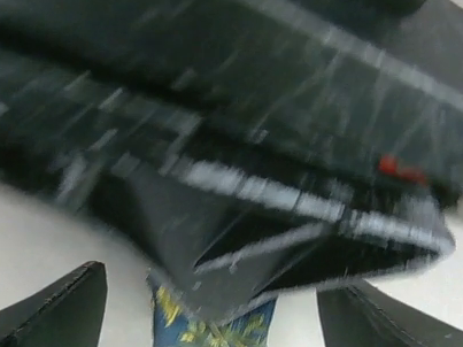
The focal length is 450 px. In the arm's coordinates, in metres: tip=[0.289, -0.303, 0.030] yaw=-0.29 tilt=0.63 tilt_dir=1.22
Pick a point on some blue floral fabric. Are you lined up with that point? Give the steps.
Blue floral fabric: pixel (179, 334)
Spot straight below the gripper: (209, 272)
Gap right in the picture ≈ -0.010 m
Gap up in the picture ≈ -0.021 m
Picture right, in the arm's axes = (cos(yaw), sin(yaw)) = (cos(-0.29), sin(-0.29)) = (0.958, -0.286)
Picture up, in the arm's axes = (-sin(yaw), cos(yaw)) = (0.286, 0.958)
Move = gap right × picture right + gap up × picture up = -0.010 × (0.958, -0.286) + (-0.021) × (0.286, 0.958) = (-0.016, -0.017) m
Target = tip + move = (0.289, -0.303) + (-0.016, -0.017) = (0.273, -0.320) m
Distance to move = √((-0.016)² + (-0.017)²) = 0.023 m
Lined up (within 0.02 m)? 0.023 ≥ 0.02, so no
